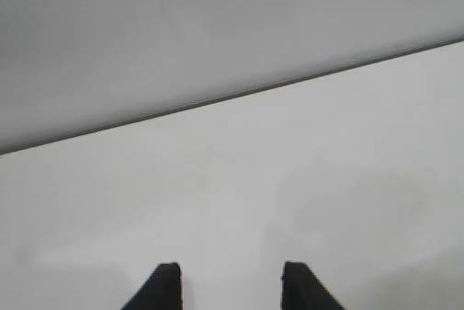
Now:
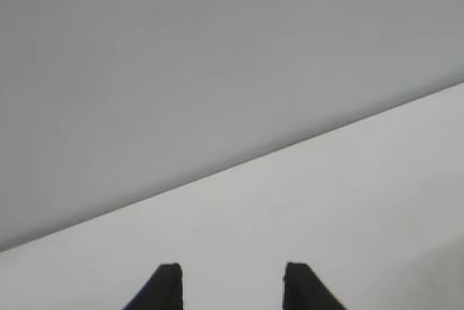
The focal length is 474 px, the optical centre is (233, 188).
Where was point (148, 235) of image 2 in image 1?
[38, 206]
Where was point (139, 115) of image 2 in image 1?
[35, 44]
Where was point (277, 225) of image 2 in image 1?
[211, 215]
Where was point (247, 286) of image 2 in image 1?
hidden
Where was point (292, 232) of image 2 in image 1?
[227, 226]
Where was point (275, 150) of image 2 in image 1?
[219, 99]
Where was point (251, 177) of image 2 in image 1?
[185, 138]
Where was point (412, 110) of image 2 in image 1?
[389, 78]
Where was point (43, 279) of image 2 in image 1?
out of view
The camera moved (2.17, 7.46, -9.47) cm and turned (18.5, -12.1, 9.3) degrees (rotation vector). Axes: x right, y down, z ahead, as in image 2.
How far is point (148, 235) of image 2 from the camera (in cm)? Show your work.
Same point in image 1: (38, 206)
Lens distortion: small
With the camera's turn undone = (38, 206) rotated by (-18.5, 12.1, -9.3) degrees = (156, 385)
Disparity in y = 385 - 235 = 150 px
Pixels from centre = 385 - 188 = 197 px
Depth = (focal length · move down - pixels from centre · move ahead) / disparity = (474 · 7.46 - 197 · (-9.47)) / 150 = (3536.04 - (-1865.59)) / 150 = 5401.63 / 150 = 36.0 cm
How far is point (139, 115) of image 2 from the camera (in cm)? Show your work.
Same point in image 1: (35, 44)
Lens distortion: small
With the camera's turn undone = (35, 44) rotated by (-18.5, 12.1, -9.3) degrees = (143, 228)
Disparity in y = 228 - 115 = 113 px
Pixels from centre = 228 - 188 = 40 px
Depth = (focal length · move down - pixels from centre · move ahead) / disparity = (474 · 7.46 - 40 · (-9.47)) / 113 = (3536.04 - (-378.8)) / 113 = 3914.84 / 113 = 34.6 cm
